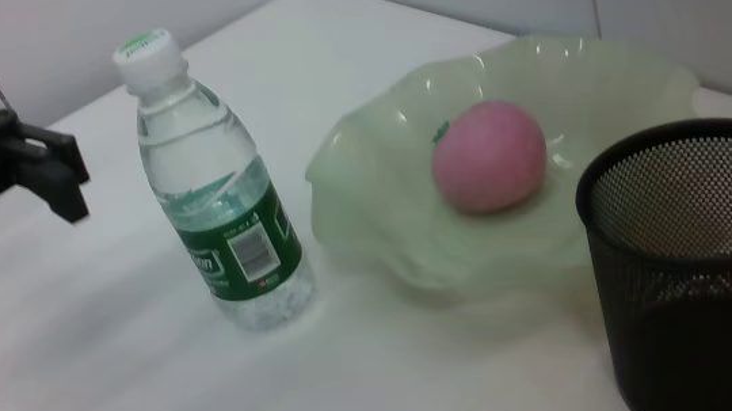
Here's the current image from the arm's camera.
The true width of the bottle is 5.8 centimetres.
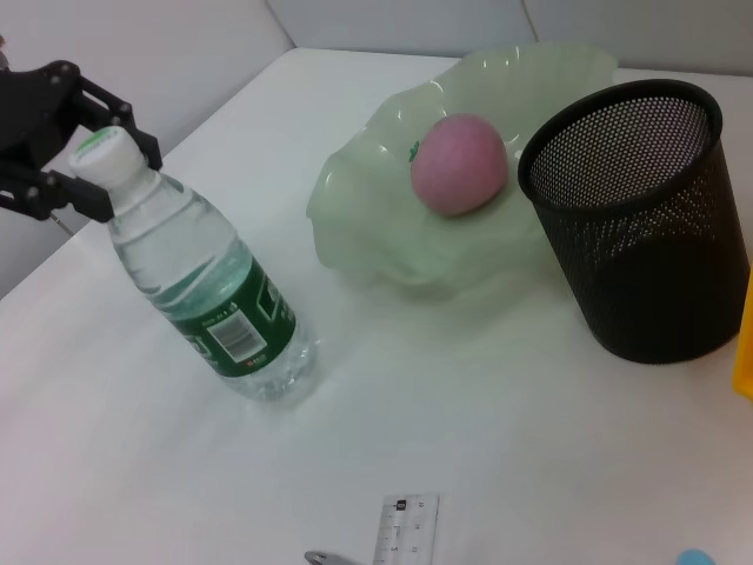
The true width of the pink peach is 6.6 centimetres.
